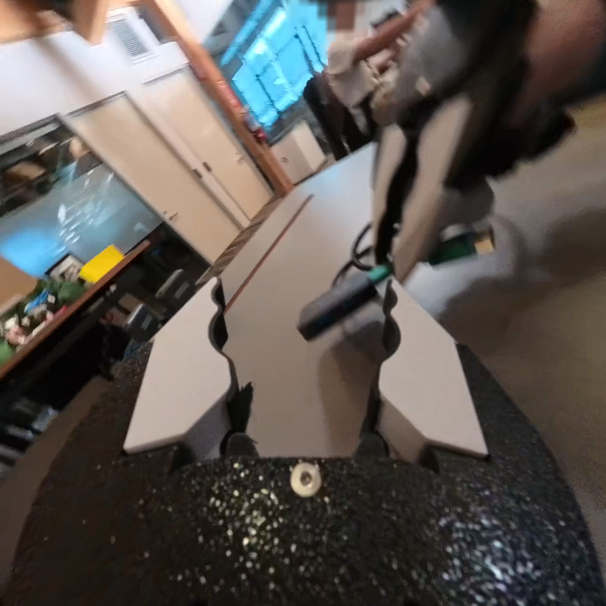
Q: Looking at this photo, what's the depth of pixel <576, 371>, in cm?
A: Looks like 11.6 cm.
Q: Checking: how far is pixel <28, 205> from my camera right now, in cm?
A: Estimated at 275.5 cm.
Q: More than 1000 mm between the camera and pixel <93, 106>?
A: yes
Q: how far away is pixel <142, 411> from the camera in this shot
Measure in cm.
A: I'd estimate 6.6 cm.
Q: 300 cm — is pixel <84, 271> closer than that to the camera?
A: yes
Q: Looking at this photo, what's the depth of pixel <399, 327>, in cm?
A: About 9.5 cm from the camera.
